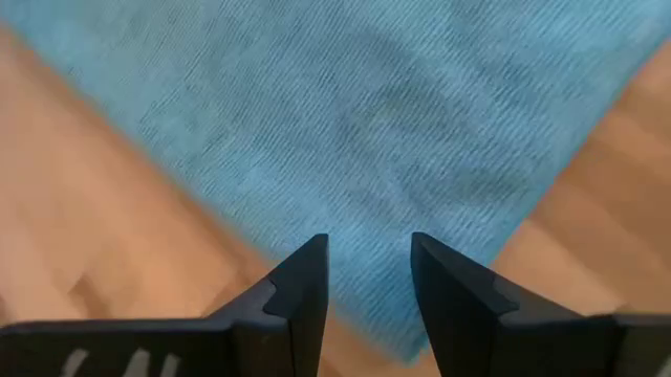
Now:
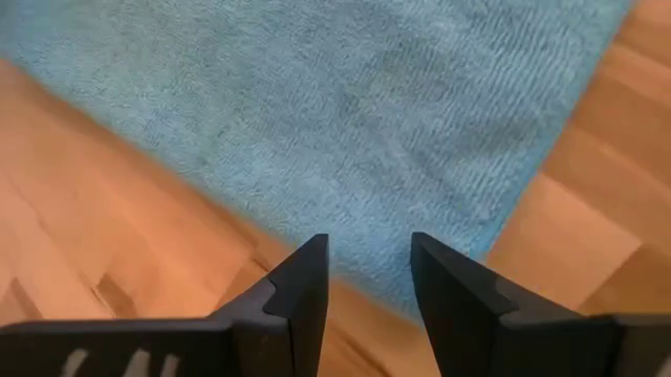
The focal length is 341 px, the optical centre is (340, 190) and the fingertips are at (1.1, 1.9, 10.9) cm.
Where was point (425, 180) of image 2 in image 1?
[415, 215]
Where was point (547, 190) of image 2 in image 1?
[531, 241]
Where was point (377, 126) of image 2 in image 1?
[375, 157]
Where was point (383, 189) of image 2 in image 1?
[375, 220]
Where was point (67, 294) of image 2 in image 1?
[41, 295]
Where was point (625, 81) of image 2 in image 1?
[618, 147]
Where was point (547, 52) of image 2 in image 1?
[549, 113]
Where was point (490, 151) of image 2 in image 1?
[481, 198]
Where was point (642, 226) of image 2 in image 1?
[624, 286]
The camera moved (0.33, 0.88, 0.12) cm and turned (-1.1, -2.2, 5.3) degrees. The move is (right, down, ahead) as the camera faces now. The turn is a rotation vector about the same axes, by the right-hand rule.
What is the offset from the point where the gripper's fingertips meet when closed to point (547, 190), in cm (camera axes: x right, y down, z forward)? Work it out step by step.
Match in image 1: (531, 241)
Lens distortion: small
Corrected for the turn = (531, 241) rotated by (1.1, 2.2, -5.3) degrees = (552, 217)
Disparity in y = 217 - 190 = 27 px
Pixels from centre = 217 - 190 = 27 px
Depth = (focal length * move down - pixels from centre * move ahead) / disparity = (341 * 0.88 - 27 * 0.12) / 27 = (300.08 - 3.24) / 27 = 296.84 / 27 = 11.0 cm
Right of the camera = (x - centre x) * depth / focal length = (547 - 340) * 11.0 / 341 = 6.7 cm
Down from the camera = (y - centre y) * depth / focal length = (190 - 190) * 11.0 / 341 = 0.0 cm
From the fingertips = (right, down, depth) - fingertips = (6.7, 0.0, 11.0) - (1.1, 1.9, 10.9) = (5.6, -1.9, 0.1) cm
Between the fingers? no
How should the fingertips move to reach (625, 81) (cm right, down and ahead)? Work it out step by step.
Match in image 1: (618, 147)
Lens distortion: small
Corrected for the turn = (618, 147) rotated by (1.1, 2.2, -5.3) degrees = (636, 112)
Disparity in y = 112 - 81 = 31 px
Pixels from centre = 112 - 190 = -78 px
Depth = (focal length * move down - pixels from centre * move ahead) / disparity = (341 * 0.88 - (-78) * 0.12) / 31 = (300.08 - (-9.36)) / 31 = 309.44 / 31 = 10.0 cm
Right of the camera = (x - centre x) * depth / focal length = (625 - 340) * 10.0 / 341 = 8.4 cm
Down from the camera = (y - centre y) * depth / focal length = (81 - 190) * 10.0 / 341 = -3.2 cm
From the fingertips = (right, down, depth) - fingertips = (8.4, -3.2, 10.0) - (1.1, 1.9, 10.9) = (7.3, -5.1, -0.9) cm
Between the fingers? no
